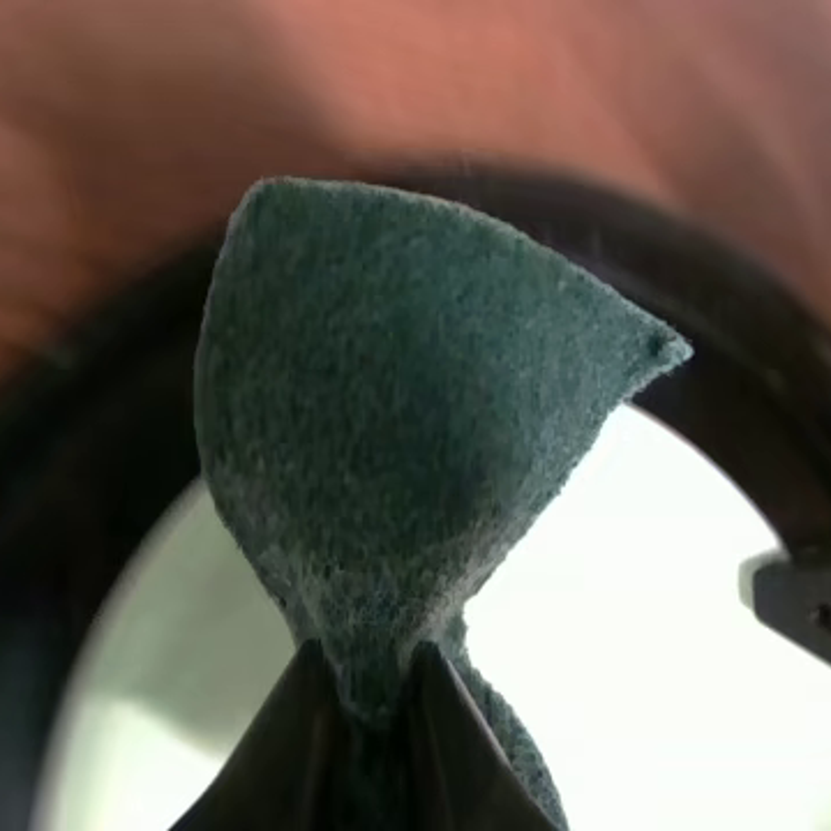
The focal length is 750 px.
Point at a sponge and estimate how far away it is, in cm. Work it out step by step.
Pixel: (409, 416)
Edges: (344, 726), (478, 212)
Size in pixels = √((478 - 344)² + (726 - 212)²) = 531 px
Real size ≈ 6.6 cm
Distance from the camera = focal length · real size / size in pixels = 750 · 6.6 / 531 = 9.3 cm
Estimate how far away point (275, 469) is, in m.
0.092
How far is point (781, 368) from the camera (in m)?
0.256
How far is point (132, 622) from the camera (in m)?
0.157
